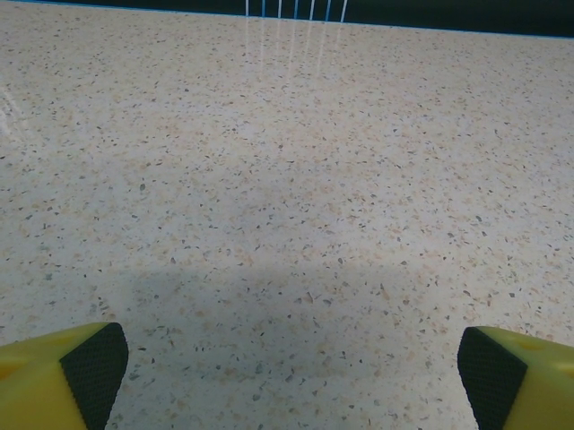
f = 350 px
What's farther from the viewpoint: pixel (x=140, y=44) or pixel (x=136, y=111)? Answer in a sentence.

Of pixel (x=140, y=44) and pixel (x=136, y=111), the one sitting further away is pixel (x=140, y=44).

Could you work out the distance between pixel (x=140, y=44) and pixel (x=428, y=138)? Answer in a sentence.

Pixel (x=140, y=44) and pixel (x=428, y=138) sit about 27.2 centimeters from each other.

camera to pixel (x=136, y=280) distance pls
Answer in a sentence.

From the lens, pixel (x=136, y=280) is about 17.7 centimeters away.

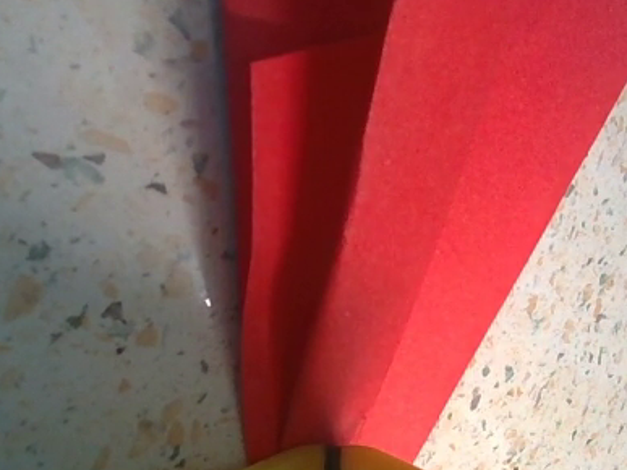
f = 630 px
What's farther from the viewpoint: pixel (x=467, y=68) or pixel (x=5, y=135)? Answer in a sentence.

Of pixel (x=467, y=68) and pixel (x=5, y=135), the one sitting further away is pixel (x=467, y=68).

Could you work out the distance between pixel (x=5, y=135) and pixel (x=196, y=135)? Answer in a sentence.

Pixel (x=5, y=135) and pixel (x=196, y=135) sit about 1.9 centimeters from each other.

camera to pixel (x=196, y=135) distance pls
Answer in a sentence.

From the lens, pixel (x=196, y=135) is about 6.9 centimeters away.

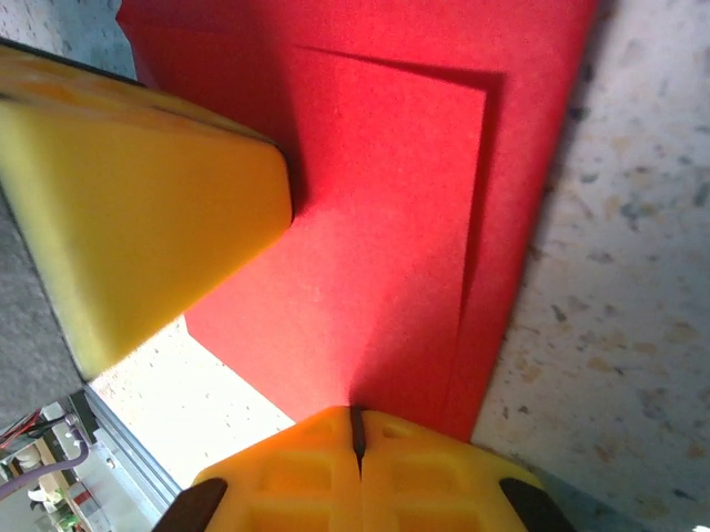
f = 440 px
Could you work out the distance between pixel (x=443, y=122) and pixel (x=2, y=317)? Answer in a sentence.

Pixel (x=443, y=122) and pixel (x=2, y=317) sit about 5.7 centimeters from each other.

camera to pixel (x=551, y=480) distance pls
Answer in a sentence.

From the lens, pixel (x=551, y=480) is about 6.6 centimeters away.

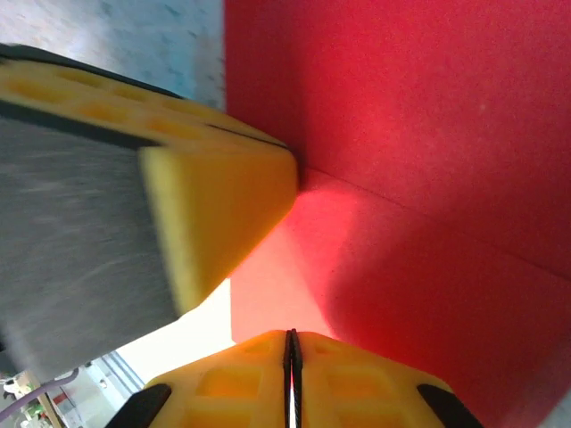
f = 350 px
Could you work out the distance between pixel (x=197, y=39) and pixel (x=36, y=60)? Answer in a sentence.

Pixel (x=197, y=39) and pixel (x=36, y=60) sit about 3.9 centimeters from each other.

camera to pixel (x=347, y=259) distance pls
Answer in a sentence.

From the lens, pixel (x=347, y=259) is about 8.9 centimeters away.

